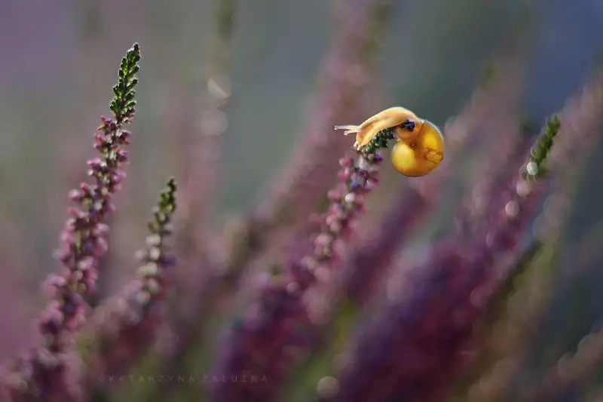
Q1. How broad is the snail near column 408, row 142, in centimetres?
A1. approx. 1.2 cm

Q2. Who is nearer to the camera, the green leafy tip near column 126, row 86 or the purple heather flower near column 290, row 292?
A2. the green leafy tip

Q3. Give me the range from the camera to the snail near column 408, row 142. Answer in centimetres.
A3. approx. 21.8 cm

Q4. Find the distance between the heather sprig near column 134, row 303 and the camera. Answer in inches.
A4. approx. 10.0 in

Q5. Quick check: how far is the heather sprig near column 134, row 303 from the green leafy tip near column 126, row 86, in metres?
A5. approx. 0.080 m

